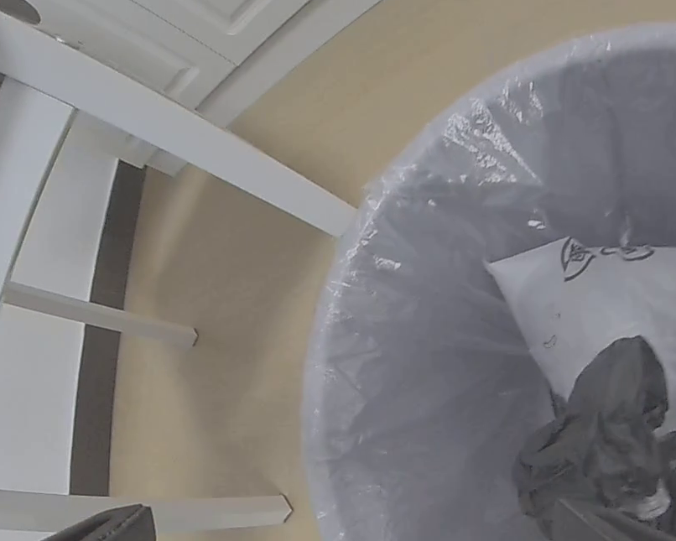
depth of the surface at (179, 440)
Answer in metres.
0.70 m
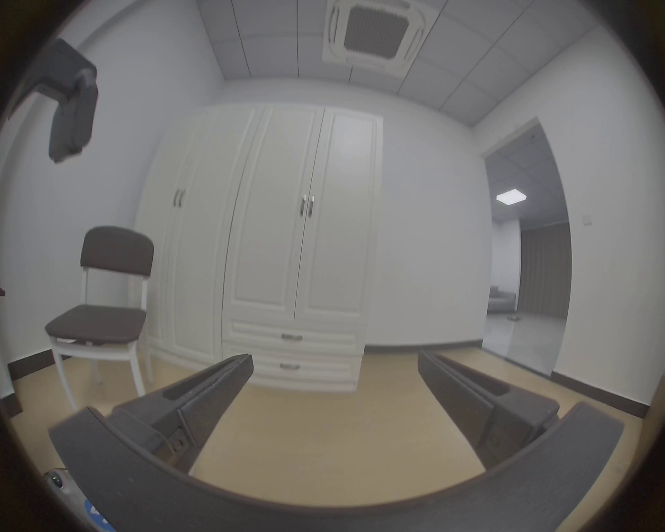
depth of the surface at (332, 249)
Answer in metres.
0.94 m
